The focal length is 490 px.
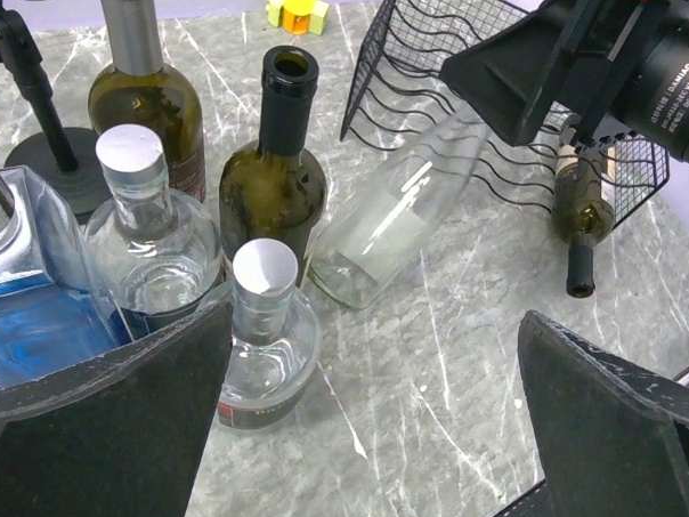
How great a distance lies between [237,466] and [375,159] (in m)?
0.387

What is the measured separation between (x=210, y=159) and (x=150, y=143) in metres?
0.301

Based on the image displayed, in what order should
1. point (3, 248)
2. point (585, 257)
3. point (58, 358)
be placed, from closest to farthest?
1. point (3, 248)
2. point (58, 358)
3. point (585, 257)

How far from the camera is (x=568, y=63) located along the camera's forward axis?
220 millimetres

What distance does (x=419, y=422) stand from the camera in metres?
0.479

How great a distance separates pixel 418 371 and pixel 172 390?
0.417m

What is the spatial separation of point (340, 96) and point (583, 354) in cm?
62.4

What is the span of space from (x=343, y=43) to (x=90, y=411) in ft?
2.386

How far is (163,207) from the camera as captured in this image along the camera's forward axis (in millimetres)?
321

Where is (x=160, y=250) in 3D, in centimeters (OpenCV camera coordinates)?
(-12.3, -0.5, 34.7)

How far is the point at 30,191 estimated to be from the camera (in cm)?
21.4

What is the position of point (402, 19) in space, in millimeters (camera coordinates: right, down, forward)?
(93, -381, 777)

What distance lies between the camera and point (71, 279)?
8.47 inches

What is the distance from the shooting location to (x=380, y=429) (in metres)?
0.468

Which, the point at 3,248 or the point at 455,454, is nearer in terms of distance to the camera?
the point at 3,248

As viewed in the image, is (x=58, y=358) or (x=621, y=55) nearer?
(x=621, y=55)

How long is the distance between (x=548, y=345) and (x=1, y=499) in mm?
107

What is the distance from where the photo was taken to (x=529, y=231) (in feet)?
2.056

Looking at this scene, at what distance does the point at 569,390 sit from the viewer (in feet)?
0.334

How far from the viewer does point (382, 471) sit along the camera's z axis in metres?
0.451

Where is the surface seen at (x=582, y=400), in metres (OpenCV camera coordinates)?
(0.048, 0.029, 0.095)

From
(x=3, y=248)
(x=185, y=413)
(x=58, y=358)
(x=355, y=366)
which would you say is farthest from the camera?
(x=355, y=366)

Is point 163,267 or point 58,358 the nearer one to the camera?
point 58,358
